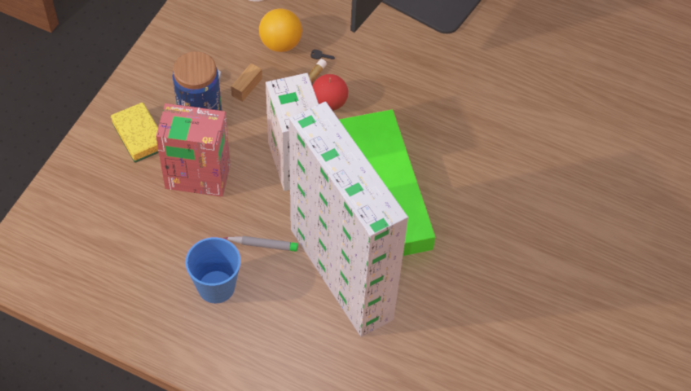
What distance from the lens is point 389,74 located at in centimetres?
207.4

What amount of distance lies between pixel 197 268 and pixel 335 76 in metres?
0.410

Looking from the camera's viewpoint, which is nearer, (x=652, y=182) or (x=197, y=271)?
(x=197, y=271)

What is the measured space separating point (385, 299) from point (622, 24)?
742 millimetres

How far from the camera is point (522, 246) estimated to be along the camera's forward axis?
1.901 m

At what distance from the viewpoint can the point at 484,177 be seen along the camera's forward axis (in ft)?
6.456

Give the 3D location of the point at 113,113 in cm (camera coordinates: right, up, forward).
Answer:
(-38.4, 13.6, 201.3)

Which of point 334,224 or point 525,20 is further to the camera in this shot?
point 525,20

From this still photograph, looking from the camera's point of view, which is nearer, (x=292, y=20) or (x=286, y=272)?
(x=286, y=272)

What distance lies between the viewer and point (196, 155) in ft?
6.037

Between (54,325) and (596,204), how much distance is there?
86.5 centimetres

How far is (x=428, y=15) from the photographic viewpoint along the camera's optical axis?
213.4cm

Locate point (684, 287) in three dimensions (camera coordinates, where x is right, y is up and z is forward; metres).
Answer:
(0.521, -0.142, 1.870)

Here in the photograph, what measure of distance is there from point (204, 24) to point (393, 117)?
0.393 m

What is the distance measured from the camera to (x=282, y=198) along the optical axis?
193.5 centimetres

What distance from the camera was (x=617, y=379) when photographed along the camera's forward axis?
178.6 centimetres

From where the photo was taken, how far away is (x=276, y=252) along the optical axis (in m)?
1.882
